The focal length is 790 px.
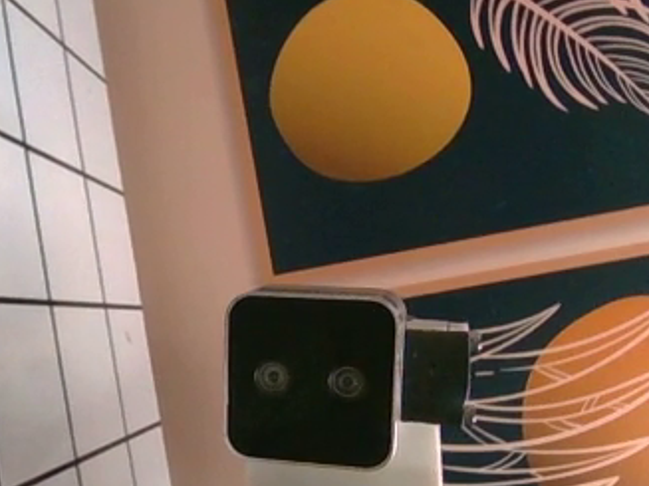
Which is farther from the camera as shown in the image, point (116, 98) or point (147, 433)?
point (116, 98)

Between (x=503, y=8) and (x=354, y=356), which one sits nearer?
(x=354, y=356)

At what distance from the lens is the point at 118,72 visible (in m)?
0.742

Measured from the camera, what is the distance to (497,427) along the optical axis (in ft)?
2.320

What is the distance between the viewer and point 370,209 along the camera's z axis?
0.729m

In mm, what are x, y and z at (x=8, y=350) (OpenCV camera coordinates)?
(-170, 57, 405)

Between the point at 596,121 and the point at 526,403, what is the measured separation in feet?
0.839

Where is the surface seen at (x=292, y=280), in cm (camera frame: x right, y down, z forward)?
(-3.0, 3.5, 72.5)

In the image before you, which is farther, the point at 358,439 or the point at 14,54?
the point at 14,54

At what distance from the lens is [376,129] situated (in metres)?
0.737

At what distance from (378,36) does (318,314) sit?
609mm

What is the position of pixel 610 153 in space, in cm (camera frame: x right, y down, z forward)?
(24.8, -7.6, 72.7)

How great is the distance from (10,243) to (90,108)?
0.221 meters

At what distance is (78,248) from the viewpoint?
54.0 centimetres

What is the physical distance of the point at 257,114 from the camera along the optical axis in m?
0.741

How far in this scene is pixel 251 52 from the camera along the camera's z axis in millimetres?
749

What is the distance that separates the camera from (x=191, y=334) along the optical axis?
71.1 cm

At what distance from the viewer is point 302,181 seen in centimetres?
73.3

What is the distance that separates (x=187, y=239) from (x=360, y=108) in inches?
7.79

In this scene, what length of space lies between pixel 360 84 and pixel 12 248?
39.8 centimetres

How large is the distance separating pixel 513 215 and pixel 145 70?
36.3cm

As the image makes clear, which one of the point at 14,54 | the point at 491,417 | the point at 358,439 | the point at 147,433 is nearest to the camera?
the point at 358,439

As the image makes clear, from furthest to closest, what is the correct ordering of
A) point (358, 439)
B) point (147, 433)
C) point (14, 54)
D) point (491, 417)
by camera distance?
point (491, 417)
point (147, 433)
point (14, 54)
point (358, 439)
